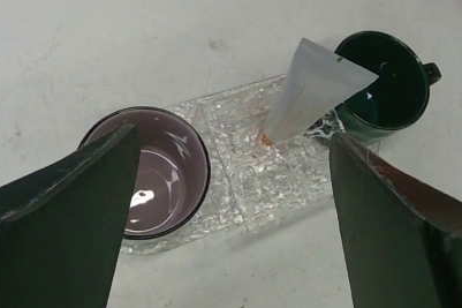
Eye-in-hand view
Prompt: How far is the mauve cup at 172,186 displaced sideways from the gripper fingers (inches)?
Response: Close to 2.3 in left.

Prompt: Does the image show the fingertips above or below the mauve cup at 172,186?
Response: The fingertips appear above the mauve cup at 172,186 in the image.

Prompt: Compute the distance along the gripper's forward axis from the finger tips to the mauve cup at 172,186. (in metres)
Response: Something like 0.091 m.

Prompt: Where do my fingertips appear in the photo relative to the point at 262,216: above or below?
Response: In the photo, the fingertips are above the point at 262,216.

